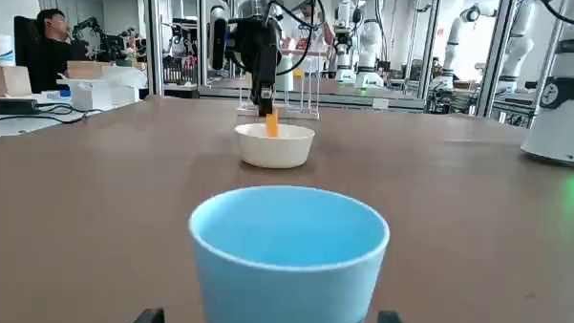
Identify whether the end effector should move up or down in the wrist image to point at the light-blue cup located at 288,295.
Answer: up
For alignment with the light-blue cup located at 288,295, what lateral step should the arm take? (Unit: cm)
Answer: 0.8 cm to the right
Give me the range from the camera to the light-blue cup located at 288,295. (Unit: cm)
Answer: 11.7 cm
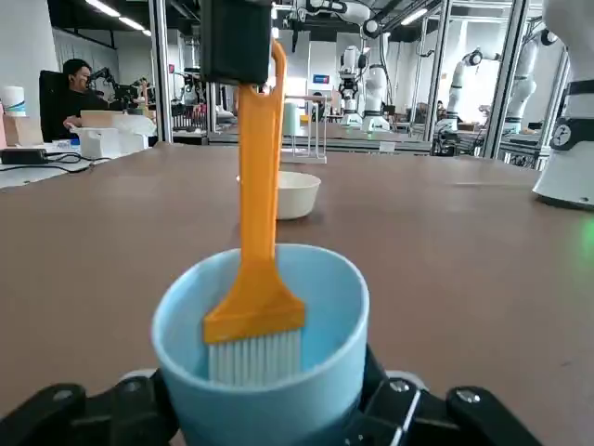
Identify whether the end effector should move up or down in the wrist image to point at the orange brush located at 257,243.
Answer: up
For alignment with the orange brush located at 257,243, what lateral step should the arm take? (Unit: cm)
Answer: 0.5 cm to the left
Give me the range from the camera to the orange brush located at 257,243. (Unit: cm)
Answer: 12.1 cm
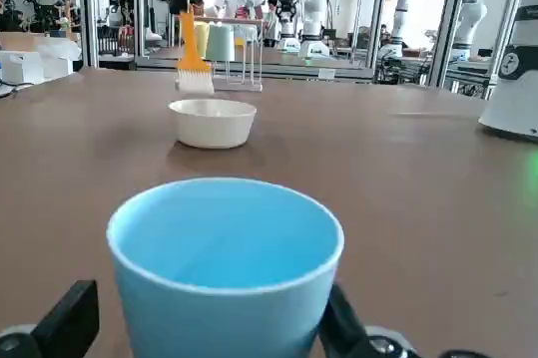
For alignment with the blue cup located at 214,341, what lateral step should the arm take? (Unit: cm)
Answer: 0.5 cm to the right
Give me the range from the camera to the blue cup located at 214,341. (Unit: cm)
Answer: 10.3 cm
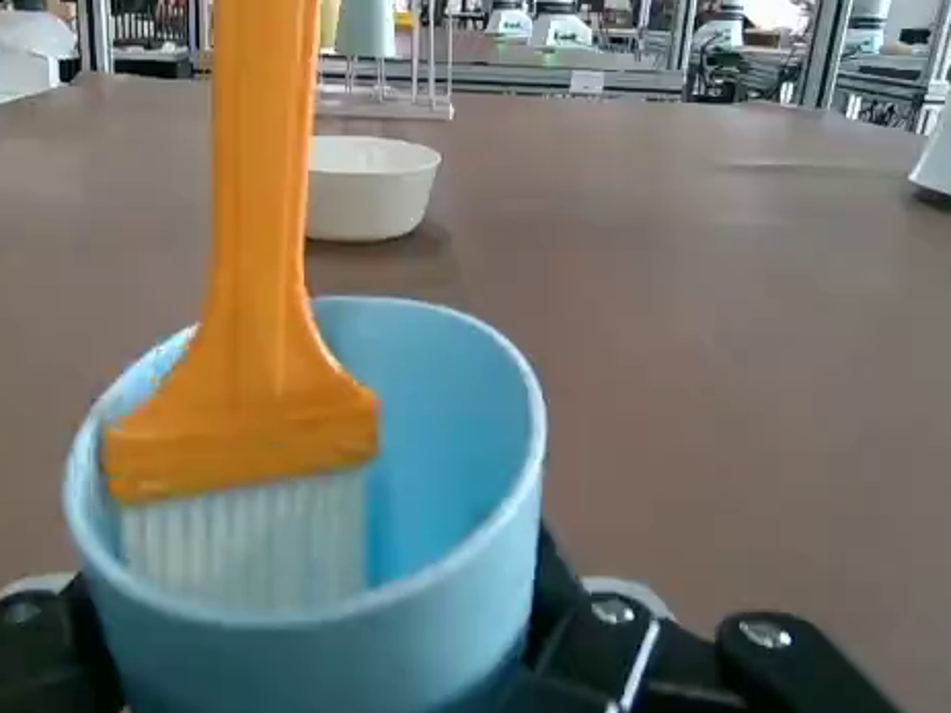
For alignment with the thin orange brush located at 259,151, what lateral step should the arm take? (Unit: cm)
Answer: 0.7 cm to the left
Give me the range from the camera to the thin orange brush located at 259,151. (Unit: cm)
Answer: 9.9 cm
